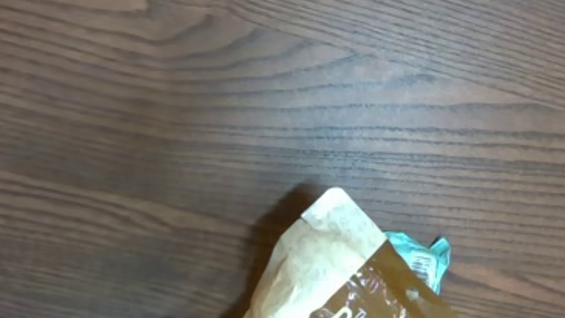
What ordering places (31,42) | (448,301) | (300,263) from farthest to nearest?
(448,301)
(31,42)
(300,263)

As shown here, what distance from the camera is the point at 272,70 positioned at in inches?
12.79

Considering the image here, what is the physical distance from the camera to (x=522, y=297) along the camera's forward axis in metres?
0.343

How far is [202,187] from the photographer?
1.071 ft

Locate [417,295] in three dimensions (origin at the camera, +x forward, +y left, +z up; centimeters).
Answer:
(27.6, -7.7, -7.8)

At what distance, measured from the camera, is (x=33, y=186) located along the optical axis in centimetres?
32.1

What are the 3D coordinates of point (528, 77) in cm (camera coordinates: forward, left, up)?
(33.4, -16.9, 5.6)

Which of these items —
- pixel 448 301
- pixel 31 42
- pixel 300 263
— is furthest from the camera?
pixel 448 301

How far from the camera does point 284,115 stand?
1.071 feet

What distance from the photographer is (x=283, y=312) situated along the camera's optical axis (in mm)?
266

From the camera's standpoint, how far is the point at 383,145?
331mm

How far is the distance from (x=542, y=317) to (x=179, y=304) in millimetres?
260

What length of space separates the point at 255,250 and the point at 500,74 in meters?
0.203

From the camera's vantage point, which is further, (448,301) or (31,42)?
(448,301)

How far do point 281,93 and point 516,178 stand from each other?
0.173 m

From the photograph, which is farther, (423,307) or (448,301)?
(448,301)

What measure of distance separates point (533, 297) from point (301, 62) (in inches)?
9.26

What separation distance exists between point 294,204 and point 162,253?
0.090 meters

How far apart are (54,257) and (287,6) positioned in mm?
214

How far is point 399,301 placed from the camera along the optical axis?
10.71 inches

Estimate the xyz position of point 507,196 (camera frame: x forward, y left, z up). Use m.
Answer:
(0.338, -0.158, -0.026)

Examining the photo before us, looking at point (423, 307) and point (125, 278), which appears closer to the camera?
point (423, 307)

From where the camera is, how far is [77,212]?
1.059 ft
